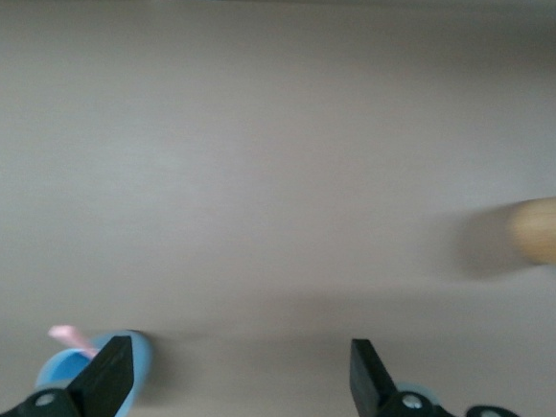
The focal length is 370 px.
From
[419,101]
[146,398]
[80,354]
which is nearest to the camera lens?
[80,354]

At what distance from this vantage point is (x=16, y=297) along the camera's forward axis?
0.432 meters

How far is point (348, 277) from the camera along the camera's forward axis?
1.477 ft

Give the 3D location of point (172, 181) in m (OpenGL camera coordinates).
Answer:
(-0.128, 0.032, -0.447)

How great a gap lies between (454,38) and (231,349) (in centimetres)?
47.3

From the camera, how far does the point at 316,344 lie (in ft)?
1.459

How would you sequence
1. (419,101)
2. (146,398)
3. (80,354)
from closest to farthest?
(80,354) < (146,398) < (419,101)

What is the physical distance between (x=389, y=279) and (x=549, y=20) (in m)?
0.385

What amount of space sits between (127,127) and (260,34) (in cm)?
20.0

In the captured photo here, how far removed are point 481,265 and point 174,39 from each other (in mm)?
469

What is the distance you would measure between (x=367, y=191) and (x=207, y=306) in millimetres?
239

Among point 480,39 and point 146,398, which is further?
point 480,39

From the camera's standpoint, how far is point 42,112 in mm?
444

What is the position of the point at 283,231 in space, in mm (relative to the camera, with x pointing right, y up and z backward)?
(6, -28, -450)

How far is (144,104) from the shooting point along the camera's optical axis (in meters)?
0.449

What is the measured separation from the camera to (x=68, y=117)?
445 mm

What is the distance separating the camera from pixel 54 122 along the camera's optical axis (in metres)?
0.444

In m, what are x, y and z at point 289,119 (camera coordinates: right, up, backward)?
(0.014, 0.109, -0.456)

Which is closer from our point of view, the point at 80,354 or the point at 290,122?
the point at 80,354

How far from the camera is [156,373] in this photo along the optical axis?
0.435 meters

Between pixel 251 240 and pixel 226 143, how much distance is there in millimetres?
122

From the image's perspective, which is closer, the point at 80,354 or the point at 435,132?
the point at 80,354

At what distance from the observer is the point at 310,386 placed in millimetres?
442
